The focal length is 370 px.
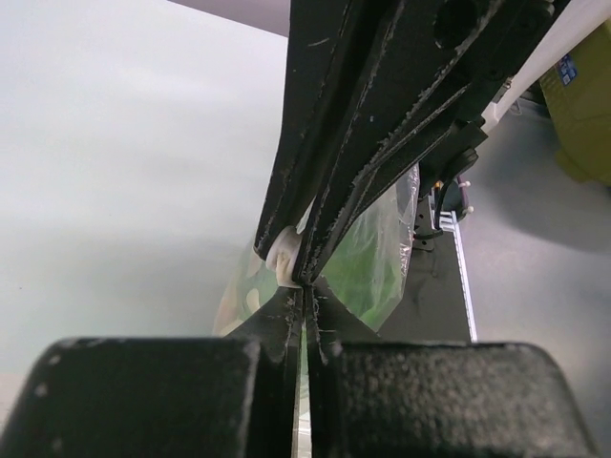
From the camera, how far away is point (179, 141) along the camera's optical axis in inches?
17.71

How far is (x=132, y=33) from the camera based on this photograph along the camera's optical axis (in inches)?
20.29

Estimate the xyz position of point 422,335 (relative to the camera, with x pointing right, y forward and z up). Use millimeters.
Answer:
(129, 412, -122)

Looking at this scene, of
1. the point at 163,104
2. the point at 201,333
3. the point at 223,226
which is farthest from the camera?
the point at 163,104

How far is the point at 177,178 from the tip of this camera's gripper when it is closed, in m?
0.318

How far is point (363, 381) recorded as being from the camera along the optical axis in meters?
0.032

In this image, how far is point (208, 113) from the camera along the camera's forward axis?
48.5 cm

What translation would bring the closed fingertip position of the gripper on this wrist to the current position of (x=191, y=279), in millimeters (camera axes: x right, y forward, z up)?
(-113, 223, -35)

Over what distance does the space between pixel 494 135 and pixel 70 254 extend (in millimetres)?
639

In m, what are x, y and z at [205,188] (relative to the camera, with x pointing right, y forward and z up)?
(-0.115, 0.428, 0.043)

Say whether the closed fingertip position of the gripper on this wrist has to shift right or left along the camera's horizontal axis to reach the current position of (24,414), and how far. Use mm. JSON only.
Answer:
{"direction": "left", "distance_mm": 22}

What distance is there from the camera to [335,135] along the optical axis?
97 millimetres

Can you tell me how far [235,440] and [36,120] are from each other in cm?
49.2

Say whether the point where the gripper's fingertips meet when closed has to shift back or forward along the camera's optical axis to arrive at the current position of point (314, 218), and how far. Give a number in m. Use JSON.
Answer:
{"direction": "back", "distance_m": 0.048}

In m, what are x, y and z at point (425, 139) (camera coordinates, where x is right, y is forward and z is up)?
(0.039, 0.123, 0.028)

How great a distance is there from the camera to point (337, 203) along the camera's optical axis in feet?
0.320

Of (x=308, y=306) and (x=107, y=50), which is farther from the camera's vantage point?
(x=107, y=50)

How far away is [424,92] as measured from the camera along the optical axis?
82mm

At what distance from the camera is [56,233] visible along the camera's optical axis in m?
0.355

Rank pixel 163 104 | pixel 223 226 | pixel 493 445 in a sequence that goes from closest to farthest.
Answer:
1. pixel 493 445
2. pixel 223 226
3. pixel 163 104

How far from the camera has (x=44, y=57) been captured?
45.3 cm

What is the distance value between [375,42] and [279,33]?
2.139 ft

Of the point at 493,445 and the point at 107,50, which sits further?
the point at 107,50

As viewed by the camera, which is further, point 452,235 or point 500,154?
point 500,154

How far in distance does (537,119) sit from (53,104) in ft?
2.536

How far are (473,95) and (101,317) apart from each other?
341 millimetres

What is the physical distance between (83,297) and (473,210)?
48.2 cm
